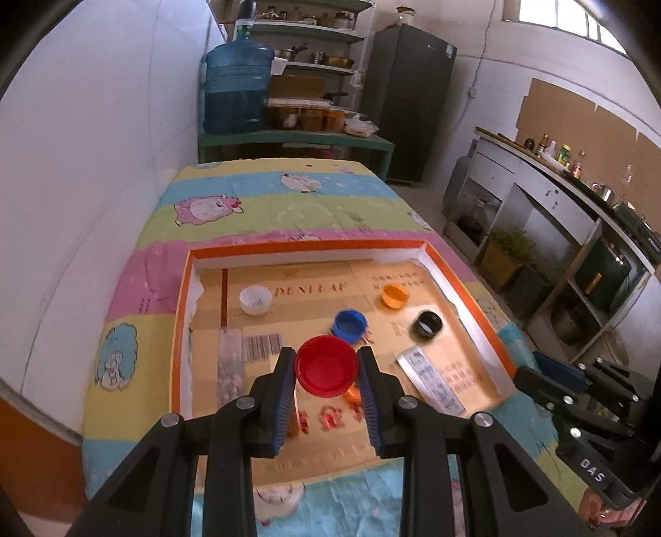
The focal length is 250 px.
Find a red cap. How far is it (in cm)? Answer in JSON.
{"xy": [326, 362], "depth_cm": 12.2}
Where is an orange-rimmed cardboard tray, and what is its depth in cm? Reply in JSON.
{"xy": [313, 280], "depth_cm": 28.0}
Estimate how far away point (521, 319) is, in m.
1.049
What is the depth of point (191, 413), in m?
0.157
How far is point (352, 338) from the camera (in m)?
0.220
